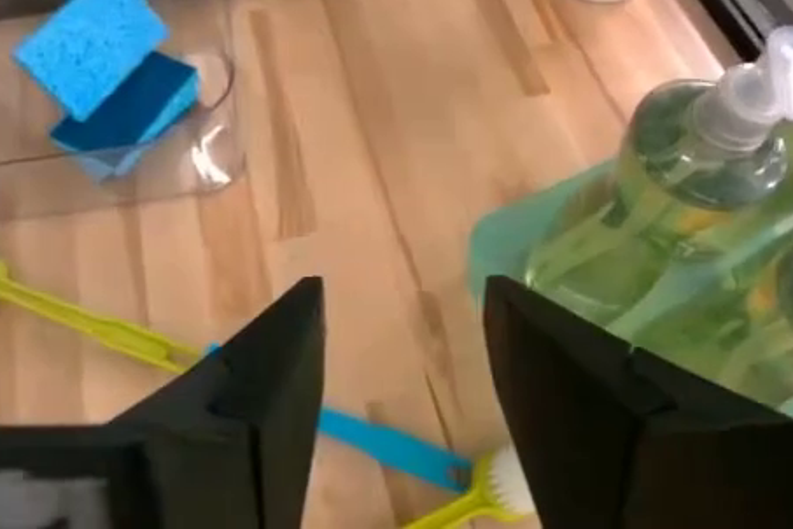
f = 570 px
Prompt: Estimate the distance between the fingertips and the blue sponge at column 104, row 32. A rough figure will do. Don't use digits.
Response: forty centimetres

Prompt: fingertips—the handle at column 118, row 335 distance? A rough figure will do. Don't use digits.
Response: thirty-two centimetres

